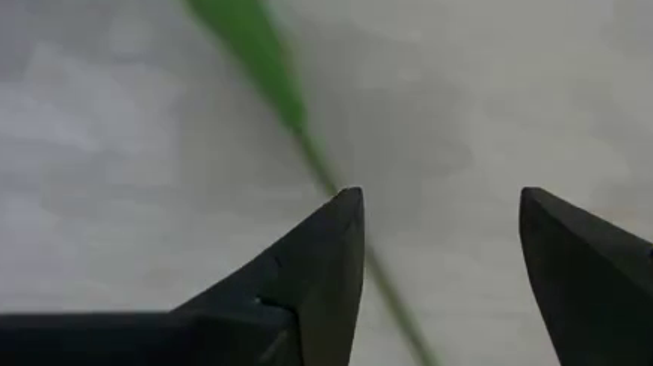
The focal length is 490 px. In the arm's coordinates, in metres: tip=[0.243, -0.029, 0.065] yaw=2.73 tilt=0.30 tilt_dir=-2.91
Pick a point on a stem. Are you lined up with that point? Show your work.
Stem: pixel (393, 302)
Where the gripper would land: (382, 143)
Offset right in the image ≈ 0.003 m
Offset up in the image ≈ -0.064 m
Image right, in the arm's axes = (cos(yaw), sin(yaw)) = (cos(2.73), sin(2.73)) = (-0.916, 0.400)
Image up, in the arm's axes = (-sin(yaw), cos(yaw)) = (-0.400, -0.916)
Move = offset right · image right + offset up · image up = 0.003 · (-0.916, 0.400) + (-0.064) · (-0.400, -0.916) = (0.023, 0.060) m
Goal = tip + move = (0.243, -0.029) + (0.023, 0.060) = (0.266, 0.031) m
Length of the move = √(0.023² + 0.060²) = 0.064 m
Lined up (within 0.02 m)? 0.064 ≥ 0.02, so no
